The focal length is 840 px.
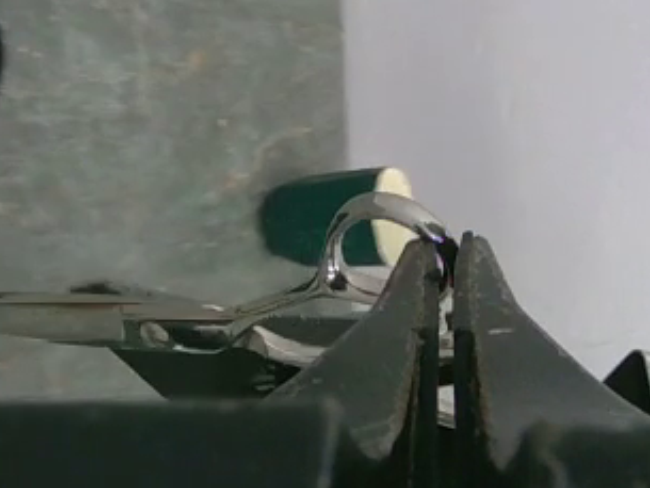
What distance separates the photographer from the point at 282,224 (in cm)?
71.7

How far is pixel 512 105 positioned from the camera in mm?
854

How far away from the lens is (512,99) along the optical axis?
85.4cm

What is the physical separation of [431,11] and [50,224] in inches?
20.45

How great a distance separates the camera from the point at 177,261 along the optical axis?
2.065ft

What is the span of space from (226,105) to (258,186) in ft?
0.26

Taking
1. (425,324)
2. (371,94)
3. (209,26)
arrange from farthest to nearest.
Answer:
(371,94), (209,26), (425,324)

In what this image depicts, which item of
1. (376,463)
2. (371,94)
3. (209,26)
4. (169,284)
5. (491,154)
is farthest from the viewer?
(371,94)

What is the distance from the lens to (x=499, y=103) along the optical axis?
860mm

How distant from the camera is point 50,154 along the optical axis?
0.52 metres

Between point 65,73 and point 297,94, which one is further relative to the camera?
point 297,94

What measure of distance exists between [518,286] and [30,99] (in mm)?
523

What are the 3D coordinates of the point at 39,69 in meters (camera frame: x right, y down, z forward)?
(-0.167, -0.104, 0.515)

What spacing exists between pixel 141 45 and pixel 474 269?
514 millimetres

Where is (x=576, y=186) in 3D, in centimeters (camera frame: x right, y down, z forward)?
(25.6, -5.8, 82.7)

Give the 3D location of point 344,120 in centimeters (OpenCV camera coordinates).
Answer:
(2.1, -13.1, 88.2)

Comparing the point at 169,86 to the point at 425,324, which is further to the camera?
the point at 169,86

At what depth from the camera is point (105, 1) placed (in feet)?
1.85

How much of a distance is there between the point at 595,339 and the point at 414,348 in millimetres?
777

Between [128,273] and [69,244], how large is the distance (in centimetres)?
5.7

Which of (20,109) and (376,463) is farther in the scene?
(20,109)

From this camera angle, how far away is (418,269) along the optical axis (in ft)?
0.41

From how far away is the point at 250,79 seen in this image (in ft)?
2.37
